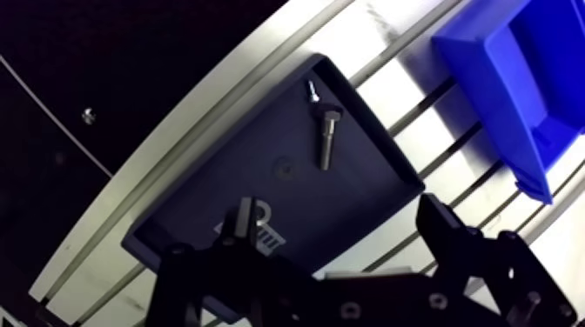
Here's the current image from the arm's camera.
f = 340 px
Prompt: Which is the more distant of the small screw at x=311, y=90 and the white label at x=271, y=240?
Response: The white label.

Prompt: Compute the depth of the open-topped blue bin at x=522, y=77 in camera coordinates.
Response: 228 mm.

Prompt: Depth of the dark tray at x=361, y=183 from the viewer?
Response: 256 mm.

Prompt: which of the point at x=502, y=163 and the point at x=116, y=75 does the camera see from farther away
Response: The point at x=116, y=75.

Prompt: Estimate the distance from the camera to the washer at x=283, y=171.
Response: 248 mm.

Prompt: Of the point at x=284, y=110 and the point at x=104, y=260, which has the smaller depth?
Response: The point at x=284, y=110.

Prompt: Not the pixel distance, the real one: how far is the washer at x=283, y=171 from the open-topped blue bin at x=522, y=77?
Response: 226 mm.

Prompt: depth from camera for the point at x=158, y=63
Response: 1092 mm.

